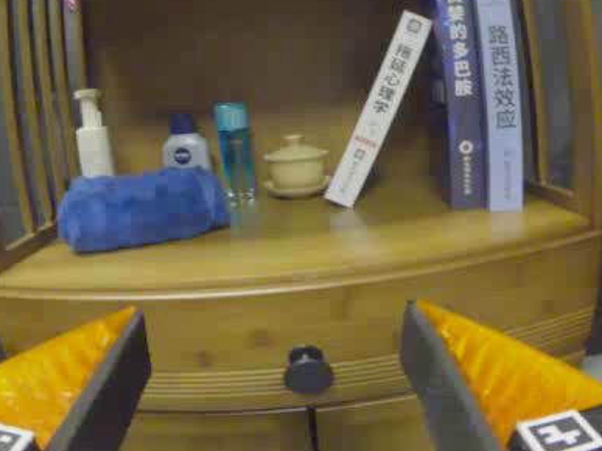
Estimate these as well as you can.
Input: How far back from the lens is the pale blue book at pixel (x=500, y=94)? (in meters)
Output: approximately 0.44 meters
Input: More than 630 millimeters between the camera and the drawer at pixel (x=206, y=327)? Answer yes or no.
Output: no
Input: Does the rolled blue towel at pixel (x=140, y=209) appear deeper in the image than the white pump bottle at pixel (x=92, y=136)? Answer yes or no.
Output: no
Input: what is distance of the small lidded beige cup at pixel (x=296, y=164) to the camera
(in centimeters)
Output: approximately 62 centimeters
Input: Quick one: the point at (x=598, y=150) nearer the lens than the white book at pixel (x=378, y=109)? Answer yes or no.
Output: yes
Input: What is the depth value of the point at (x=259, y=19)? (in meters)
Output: approximately 0.67 meters
